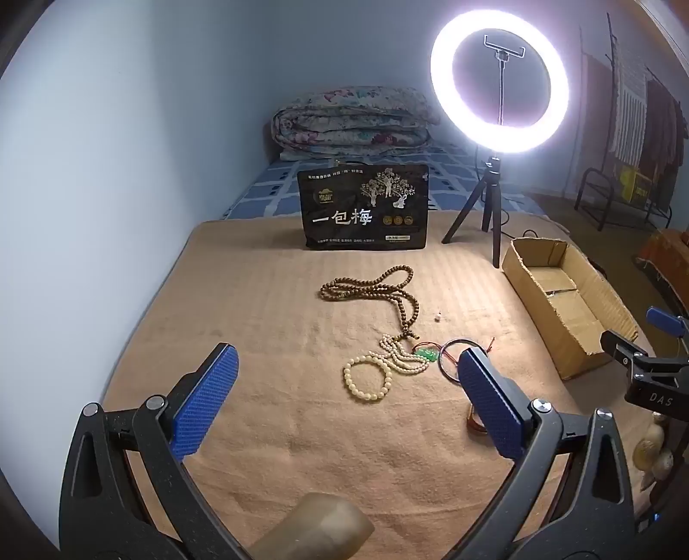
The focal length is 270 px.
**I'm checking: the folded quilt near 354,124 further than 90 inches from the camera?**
No

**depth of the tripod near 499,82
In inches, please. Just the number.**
11.6

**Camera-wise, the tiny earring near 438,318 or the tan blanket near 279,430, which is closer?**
tan blanket

